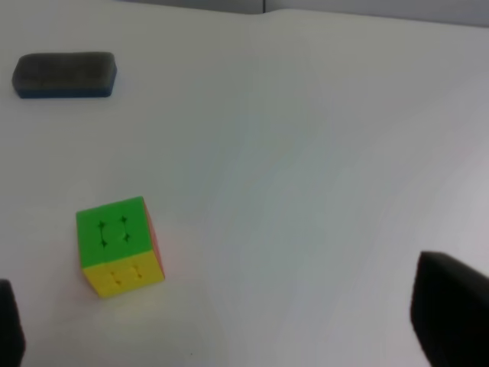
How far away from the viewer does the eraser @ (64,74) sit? 0.543 m
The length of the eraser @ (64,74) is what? 0.116 m
